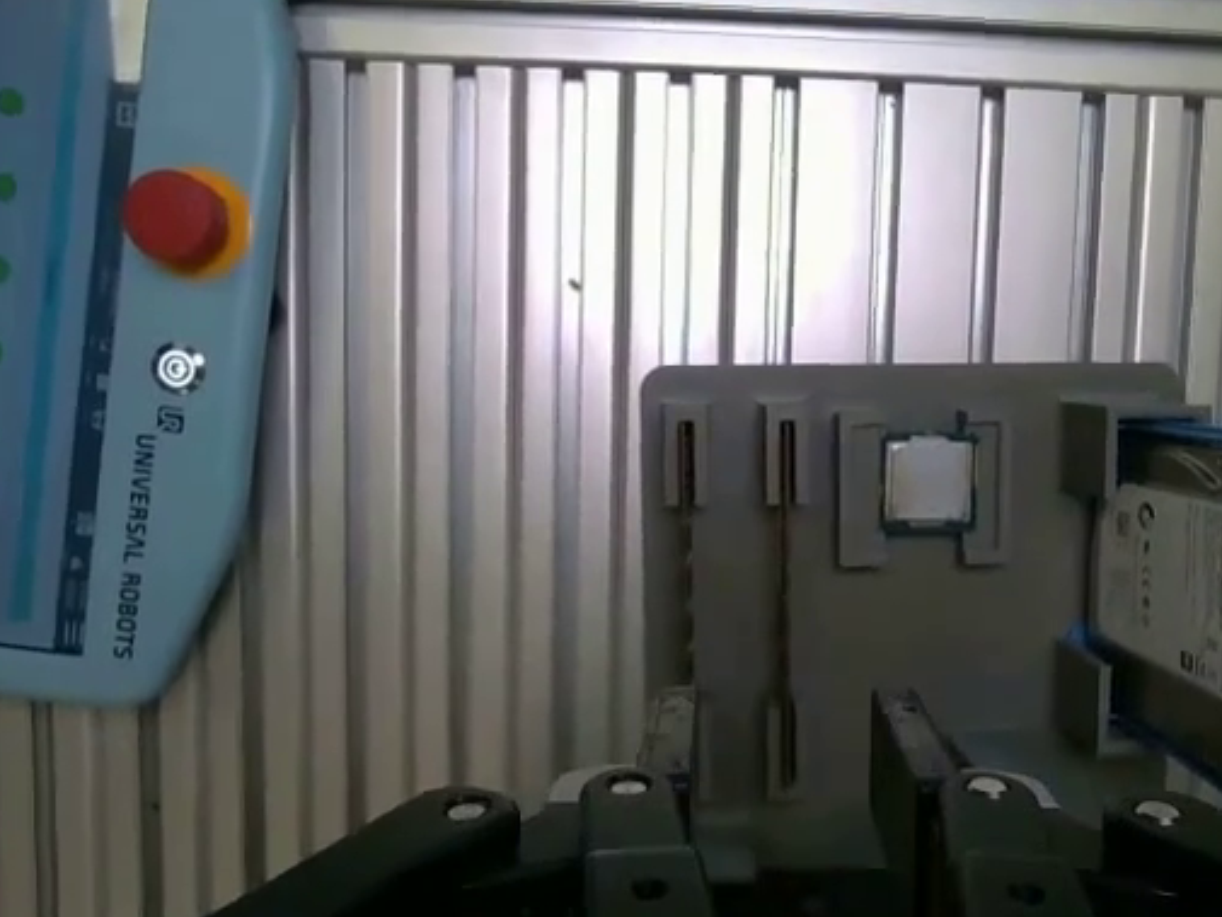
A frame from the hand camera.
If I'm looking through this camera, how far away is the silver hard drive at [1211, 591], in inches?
11.3 inches

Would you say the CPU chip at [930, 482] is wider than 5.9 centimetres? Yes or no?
No

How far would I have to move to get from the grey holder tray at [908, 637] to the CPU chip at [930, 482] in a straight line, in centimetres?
6.2 centimetres

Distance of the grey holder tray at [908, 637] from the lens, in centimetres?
36.6 centimetres

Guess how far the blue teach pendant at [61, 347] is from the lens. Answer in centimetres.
32.1 centimetres

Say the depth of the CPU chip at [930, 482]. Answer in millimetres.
351 millimetres

